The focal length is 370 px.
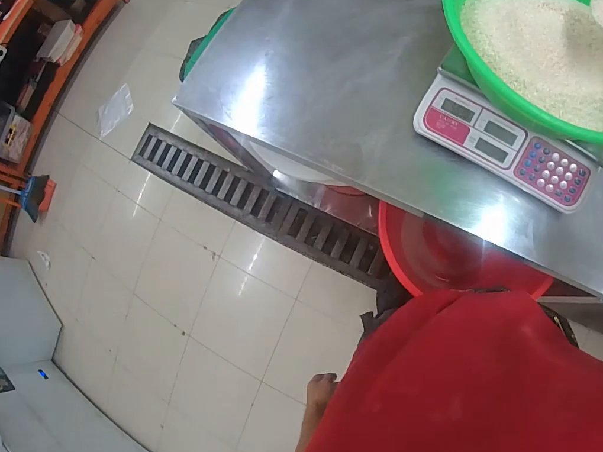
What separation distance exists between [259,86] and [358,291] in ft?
3.031

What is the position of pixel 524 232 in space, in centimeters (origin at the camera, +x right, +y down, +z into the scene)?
(38.0, 1.1, 54.0)

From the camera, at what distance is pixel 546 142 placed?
0.470 metres

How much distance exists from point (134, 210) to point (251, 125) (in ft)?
4.423

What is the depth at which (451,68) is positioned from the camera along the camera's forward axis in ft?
1.653

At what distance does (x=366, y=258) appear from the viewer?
144.9 cm

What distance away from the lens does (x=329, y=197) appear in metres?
1.391

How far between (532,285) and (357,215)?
0.728m

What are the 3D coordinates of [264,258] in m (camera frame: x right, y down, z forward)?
(-0.161, 0.134, 1.543)

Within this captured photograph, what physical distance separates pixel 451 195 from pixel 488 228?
87 mm

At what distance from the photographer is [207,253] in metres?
1.612

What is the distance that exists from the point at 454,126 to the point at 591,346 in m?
1.191

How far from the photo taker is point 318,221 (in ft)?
4.963

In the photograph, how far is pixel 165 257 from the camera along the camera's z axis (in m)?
1.699

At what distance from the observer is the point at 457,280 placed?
1.039m

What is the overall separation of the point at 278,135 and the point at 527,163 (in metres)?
0.448

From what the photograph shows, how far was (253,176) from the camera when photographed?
1611mm

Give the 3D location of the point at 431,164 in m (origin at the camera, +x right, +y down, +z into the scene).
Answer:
(0.224, -0.109, 0.602)
